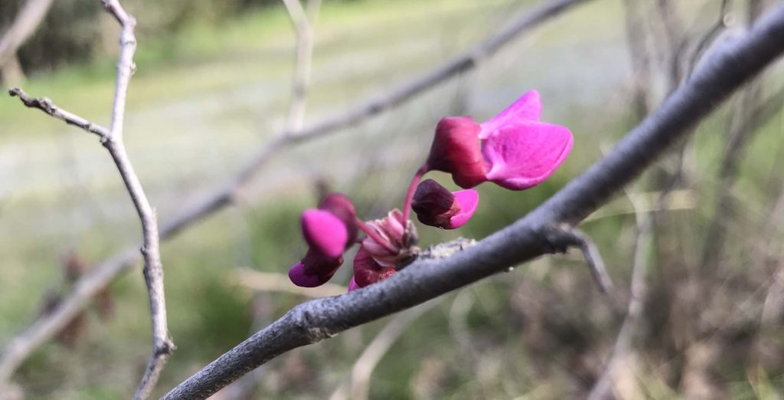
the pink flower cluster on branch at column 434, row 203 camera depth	3.7 inches
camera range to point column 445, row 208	3.7 inches
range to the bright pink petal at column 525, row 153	3.6 inches
